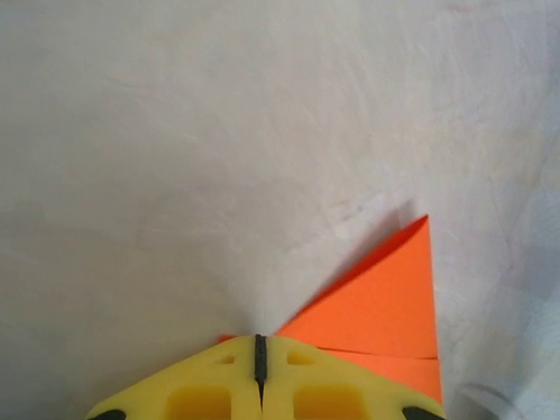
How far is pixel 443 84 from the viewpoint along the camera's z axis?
12.8cm

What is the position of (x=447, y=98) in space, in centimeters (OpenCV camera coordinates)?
(4.9, -3.3, 13.1)

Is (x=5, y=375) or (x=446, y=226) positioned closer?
(x=5, y=375)

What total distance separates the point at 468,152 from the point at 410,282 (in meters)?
0.051

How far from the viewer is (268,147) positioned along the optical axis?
87 mm

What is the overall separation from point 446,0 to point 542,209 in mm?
135

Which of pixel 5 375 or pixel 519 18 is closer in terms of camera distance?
pixel 5 375

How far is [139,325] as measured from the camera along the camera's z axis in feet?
0.246

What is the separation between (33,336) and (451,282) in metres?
0.137

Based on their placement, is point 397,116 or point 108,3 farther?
point 397,116

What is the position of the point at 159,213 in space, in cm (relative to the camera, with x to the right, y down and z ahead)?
(-2.0, 0.1, 7.3)

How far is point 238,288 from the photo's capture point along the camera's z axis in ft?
0.292

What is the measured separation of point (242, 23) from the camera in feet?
0.251

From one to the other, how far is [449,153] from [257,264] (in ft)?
0.262

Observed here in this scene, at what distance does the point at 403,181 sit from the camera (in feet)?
0.404

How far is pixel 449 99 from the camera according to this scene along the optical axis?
5.20 inches

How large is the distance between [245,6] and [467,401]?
0.189 meters

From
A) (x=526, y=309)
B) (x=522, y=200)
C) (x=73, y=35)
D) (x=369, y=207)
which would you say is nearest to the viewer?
(x=73, y=35)

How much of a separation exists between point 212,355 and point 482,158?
12.0 cm

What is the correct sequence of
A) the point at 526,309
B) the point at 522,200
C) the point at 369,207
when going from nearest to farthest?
the point at 369,207
the point at 522,200
the point at 526,309

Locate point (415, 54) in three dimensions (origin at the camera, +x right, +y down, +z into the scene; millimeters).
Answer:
(35, -41, 115)

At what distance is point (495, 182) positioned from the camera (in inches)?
6.62

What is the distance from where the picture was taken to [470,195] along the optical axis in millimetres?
155
